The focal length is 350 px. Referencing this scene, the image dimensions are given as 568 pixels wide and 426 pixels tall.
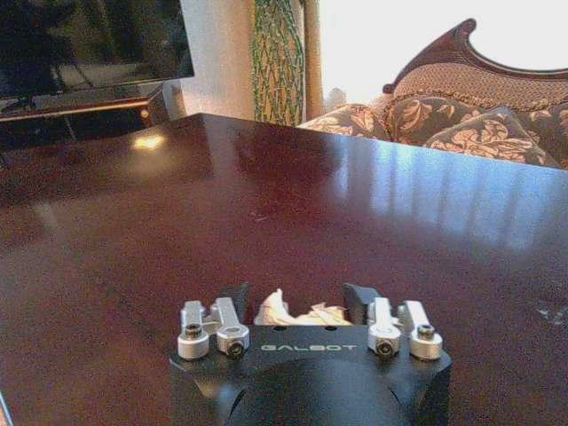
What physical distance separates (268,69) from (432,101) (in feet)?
2.906

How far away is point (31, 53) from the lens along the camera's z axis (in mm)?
1877

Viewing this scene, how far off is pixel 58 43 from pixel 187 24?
763 mm

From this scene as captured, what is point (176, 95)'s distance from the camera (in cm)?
236.5

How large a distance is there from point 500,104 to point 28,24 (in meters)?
2.265

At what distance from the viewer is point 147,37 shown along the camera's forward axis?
195.5cm

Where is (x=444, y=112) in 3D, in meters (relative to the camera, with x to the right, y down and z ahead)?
(0.605, -0.381, 1.278)

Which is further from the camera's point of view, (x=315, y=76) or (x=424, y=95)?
(x=315, y=76)

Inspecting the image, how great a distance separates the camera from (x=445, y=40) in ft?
4.629

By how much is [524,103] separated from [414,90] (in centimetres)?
42.2

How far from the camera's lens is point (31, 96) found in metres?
1.985

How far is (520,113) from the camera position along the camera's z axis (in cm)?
115.5

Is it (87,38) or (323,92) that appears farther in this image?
(323,92)

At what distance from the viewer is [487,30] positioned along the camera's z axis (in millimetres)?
1351

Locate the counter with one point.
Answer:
(267, 204)

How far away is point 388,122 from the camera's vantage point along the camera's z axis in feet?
4.633

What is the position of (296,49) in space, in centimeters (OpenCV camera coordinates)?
(8.6, -86.9, 181.1)

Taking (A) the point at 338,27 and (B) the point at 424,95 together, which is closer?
(B) the point at 424,95
